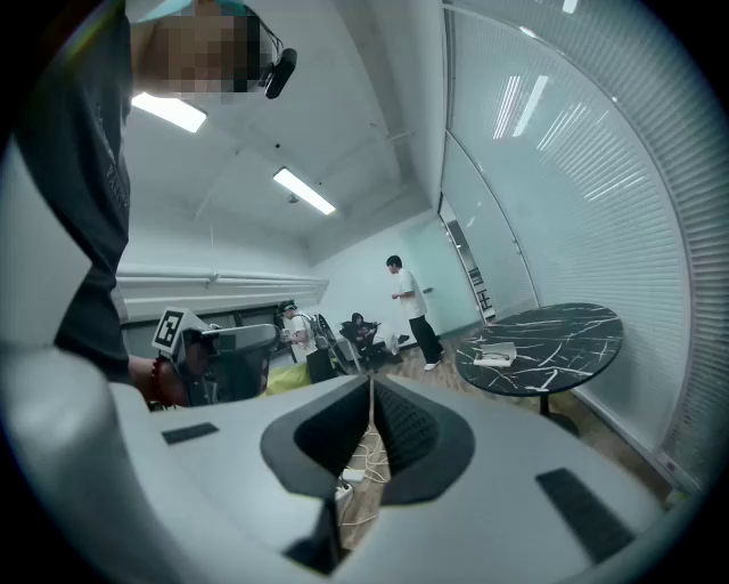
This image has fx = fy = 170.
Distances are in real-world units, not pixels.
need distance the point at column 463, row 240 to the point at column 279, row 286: 3.56 meters
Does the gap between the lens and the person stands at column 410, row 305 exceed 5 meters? no
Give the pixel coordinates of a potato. I can't see the potato here.
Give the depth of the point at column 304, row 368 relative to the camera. 1.84 meters
